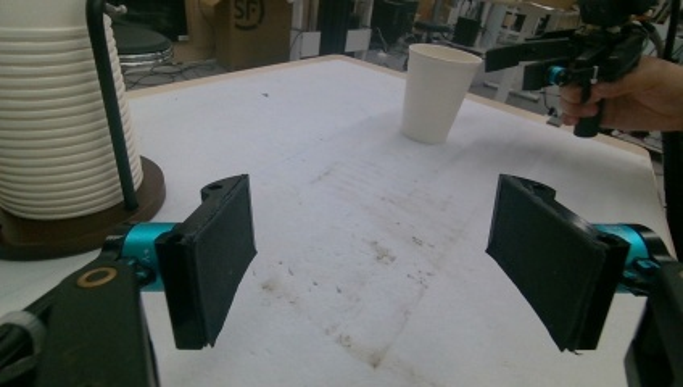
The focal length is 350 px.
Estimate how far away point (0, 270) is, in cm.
17.9
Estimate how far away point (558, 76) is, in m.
0.312
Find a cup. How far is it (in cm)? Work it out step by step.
Pixel: (435, 92)
Endpoints: (428, 142), (447, 47)
Size in the image = sqrt((447 - 428)**2 + (142 - 47)**2) = 97 px
Actual size ~ 10.6 cm
Depth = focal length * actual size / size in the image = 350 * 10.6 / 97 = 38.2 cm
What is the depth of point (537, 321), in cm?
19.9
